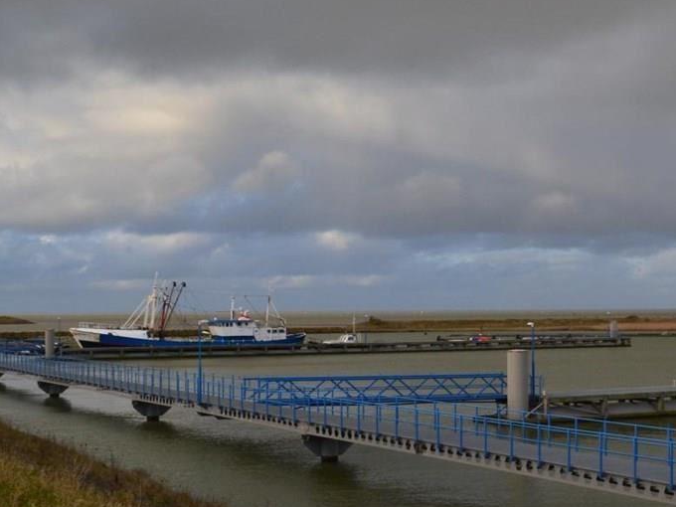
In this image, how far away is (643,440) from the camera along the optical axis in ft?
75.0

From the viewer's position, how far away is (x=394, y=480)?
1143 inches

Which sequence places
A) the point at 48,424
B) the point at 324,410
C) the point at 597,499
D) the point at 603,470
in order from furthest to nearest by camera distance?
the point at 48,424 → the point at 324,410 → the point at 597,499 → the point at 603,470

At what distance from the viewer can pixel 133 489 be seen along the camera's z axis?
2197 centimetres

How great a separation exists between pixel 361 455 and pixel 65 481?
16212mm

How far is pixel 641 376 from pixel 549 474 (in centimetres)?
4640

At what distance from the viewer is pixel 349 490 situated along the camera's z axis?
2784 cm

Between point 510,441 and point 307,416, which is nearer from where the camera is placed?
point 510,441

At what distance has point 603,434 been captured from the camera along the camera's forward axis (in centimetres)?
2264

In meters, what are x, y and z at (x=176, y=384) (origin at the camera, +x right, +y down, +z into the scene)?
(-7.14, 5.99, 47.94)

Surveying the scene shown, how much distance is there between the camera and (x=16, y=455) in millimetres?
24535

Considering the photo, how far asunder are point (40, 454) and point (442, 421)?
537 inches

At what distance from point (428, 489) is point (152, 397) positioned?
19422 millimetres

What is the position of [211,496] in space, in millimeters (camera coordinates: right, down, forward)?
(-3077, 6077, 26017)

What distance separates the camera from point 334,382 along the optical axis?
41.5 m

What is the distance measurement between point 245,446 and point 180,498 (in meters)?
14.8

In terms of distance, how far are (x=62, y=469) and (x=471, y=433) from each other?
10.4 meters

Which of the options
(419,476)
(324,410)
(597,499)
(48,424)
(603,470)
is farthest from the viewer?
(48,424)

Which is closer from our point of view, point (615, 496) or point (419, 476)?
point (615, 496)

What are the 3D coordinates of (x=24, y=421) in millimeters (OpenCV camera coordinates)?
(-13282, 7325, 46730)

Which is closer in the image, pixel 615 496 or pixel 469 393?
pixel 615 496

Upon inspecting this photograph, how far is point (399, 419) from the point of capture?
104 feet

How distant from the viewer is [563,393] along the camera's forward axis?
1666 inches
